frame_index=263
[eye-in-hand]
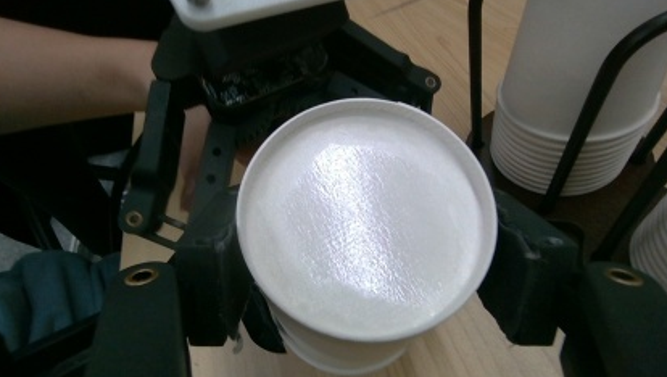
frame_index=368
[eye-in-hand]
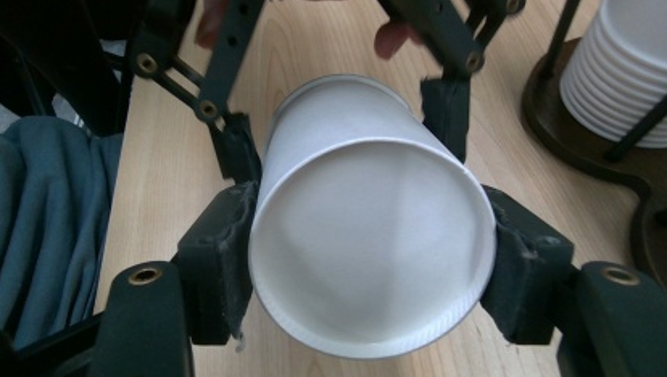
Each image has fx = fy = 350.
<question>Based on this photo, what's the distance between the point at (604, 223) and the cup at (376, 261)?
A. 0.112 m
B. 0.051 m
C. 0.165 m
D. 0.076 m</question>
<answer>C. 0.165 m</answer>
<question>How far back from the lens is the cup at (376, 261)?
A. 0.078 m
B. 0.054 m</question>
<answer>A. 0.078 m</answer>
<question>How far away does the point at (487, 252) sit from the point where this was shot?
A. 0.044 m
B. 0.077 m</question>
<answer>B. 0.077 m</answer>
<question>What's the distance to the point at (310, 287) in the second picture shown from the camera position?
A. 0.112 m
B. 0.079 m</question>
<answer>B. 0.079 m</answer>
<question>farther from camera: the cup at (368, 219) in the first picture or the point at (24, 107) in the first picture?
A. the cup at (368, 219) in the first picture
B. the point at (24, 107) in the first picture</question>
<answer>B. the point at (24, 107) in the first picture</answer>
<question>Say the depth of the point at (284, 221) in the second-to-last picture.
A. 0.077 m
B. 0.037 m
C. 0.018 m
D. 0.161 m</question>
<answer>A. 0.077 m</answer>
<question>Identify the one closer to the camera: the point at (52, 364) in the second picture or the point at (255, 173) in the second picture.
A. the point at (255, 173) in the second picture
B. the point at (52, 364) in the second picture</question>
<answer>B. the point at (52, 364) in the second picture</answer>
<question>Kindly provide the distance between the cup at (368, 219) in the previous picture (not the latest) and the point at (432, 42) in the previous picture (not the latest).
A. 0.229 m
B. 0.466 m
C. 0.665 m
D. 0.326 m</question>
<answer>D. 0.326 m</answer>
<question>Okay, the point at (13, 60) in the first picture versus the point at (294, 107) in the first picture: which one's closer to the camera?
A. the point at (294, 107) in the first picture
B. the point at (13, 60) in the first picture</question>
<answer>A. the point at (294, 107) in the first picture</answer>
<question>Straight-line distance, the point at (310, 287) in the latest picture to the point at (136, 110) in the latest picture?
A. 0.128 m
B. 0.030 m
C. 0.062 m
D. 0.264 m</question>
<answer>D. 0.264 m</answer>
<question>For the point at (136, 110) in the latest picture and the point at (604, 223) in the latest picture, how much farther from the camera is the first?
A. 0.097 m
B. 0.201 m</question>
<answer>A. 0.097 m</answer>
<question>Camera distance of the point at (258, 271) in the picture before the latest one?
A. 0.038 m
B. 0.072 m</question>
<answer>B. 0.072 m</answer>
